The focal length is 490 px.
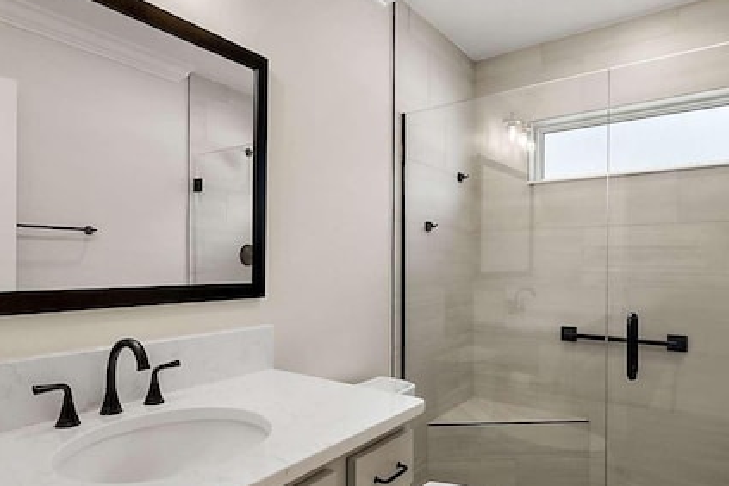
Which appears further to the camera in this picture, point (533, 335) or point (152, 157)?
point (533, 335)

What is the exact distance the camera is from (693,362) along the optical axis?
2167 mm

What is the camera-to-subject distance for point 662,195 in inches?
87.0

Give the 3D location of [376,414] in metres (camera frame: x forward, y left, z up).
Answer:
(1.07, -0.02, -0.38)

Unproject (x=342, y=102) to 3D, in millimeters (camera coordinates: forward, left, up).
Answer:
(1931, 97, 533)

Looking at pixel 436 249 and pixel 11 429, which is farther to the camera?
pixel 436 249

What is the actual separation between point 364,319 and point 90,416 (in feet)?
3.91

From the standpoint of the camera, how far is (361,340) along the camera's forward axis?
2007 mm

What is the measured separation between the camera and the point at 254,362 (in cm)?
145

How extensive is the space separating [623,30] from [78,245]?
8.64 ft

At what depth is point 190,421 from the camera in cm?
110

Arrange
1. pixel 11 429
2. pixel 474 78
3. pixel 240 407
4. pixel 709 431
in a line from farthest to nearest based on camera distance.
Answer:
pixel 474 78 → pixel 709 431 → pixel 240 407 → pixel 11 429

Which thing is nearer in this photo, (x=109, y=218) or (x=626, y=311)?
(x=109, y=218)

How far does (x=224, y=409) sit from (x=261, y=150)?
2.58ft

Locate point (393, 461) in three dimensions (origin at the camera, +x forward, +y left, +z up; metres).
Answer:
(1.09, -0.06, -0.49)

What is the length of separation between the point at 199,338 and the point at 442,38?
2069 millimetres

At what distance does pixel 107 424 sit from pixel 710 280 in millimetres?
2256

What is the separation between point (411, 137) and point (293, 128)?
0.79 m

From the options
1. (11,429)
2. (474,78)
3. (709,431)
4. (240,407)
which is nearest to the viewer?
(11,429)

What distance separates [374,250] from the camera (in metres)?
2.11

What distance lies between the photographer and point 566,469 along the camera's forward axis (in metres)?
2.20

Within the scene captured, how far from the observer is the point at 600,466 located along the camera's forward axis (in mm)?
2206

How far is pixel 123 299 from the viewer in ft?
3.72
